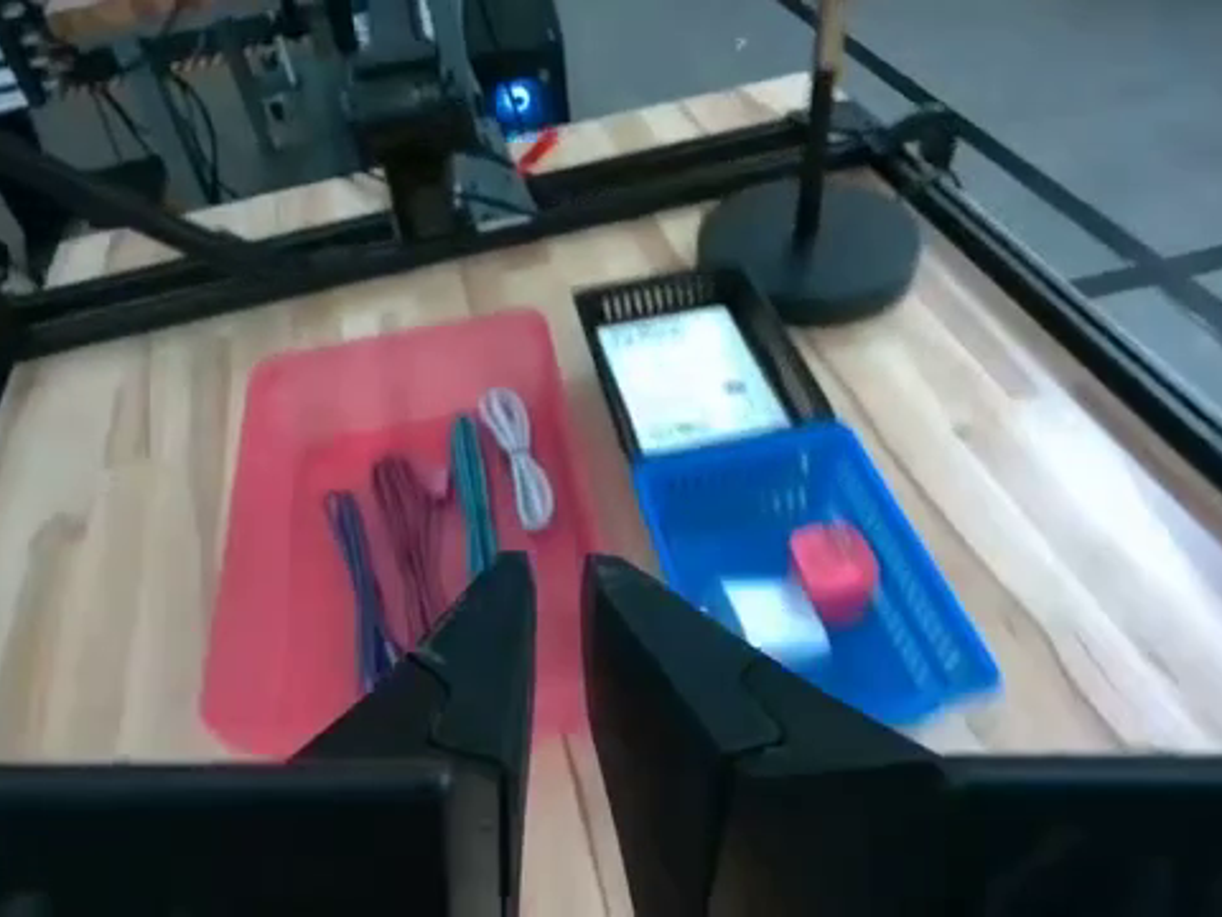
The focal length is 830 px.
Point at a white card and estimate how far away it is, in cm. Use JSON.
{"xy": [701, 378], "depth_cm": 48.1}
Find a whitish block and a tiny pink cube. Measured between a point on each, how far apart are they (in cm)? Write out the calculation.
Whitish block: at (767, 607), depth ≈ 37.6 cm
Tiny pink cube: at (833, 566), depth ≈ 38.1 cm
Difference in the image plane ≈ 3.7 cm
Depth difference = 38.1 - 37.6 = 0.5 cm
Straight-line distance = sqrt(difference in the image plane^2 + depth difference^2) = sqrt(3.7^2 + 0.5^2) = 3.7 cm
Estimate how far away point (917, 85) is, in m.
2.457
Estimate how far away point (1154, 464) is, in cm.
43.8
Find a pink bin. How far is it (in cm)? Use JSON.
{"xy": [281, 510], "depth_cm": 49.5}
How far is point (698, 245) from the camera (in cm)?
59.3
